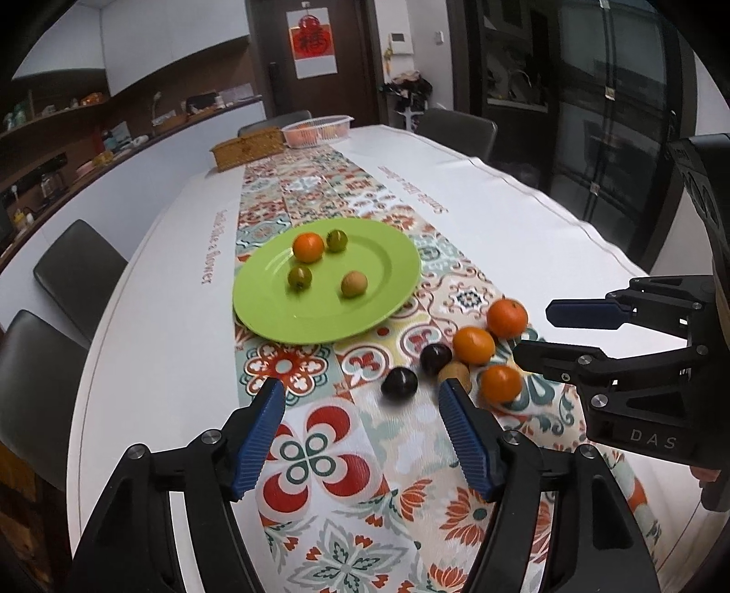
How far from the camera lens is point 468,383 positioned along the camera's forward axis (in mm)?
199

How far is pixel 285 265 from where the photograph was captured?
1.145 feet

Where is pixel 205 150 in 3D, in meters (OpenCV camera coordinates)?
(-1.050, -1.068, 1.440)

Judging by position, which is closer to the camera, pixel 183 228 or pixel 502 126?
pixel 183 228

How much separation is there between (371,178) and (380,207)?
0.492 feet

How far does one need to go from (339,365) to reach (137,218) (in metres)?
1.746

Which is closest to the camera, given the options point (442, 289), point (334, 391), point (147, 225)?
point (334, 391)

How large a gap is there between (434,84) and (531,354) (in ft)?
7.480

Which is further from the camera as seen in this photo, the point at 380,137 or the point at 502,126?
the point at 502,126

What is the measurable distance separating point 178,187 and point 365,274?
1.929 metres

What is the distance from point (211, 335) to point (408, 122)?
7.133 ft

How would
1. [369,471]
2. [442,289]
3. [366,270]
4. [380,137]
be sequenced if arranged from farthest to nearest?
[380,137], [366,270], [442,289], [369,471]

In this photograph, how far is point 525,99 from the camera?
6.215ft

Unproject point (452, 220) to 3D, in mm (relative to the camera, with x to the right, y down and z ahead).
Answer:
(139, -137, 400)

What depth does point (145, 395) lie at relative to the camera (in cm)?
23.7

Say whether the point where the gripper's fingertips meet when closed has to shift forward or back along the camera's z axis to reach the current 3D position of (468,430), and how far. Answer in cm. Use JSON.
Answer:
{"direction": "back", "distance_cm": 4.8}

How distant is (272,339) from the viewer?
24.9cm

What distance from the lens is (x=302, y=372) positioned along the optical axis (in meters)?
0.245

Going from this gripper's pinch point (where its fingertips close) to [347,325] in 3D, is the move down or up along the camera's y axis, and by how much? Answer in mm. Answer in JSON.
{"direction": "up", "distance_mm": 21}

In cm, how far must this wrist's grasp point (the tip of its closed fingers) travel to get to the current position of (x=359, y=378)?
10.8

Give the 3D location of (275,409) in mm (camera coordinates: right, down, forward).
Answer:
(-34, 40, 103)

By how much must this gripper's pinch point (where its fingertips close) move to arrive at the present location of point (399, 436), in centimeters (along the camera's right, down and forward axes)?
(2.9, 6.1, 6.6)

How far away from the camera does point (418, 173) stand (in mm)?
553

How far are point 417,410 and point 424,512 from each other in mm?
82

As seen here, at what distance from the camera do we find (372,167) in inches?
23.66

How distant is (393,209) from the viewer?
0.439 m
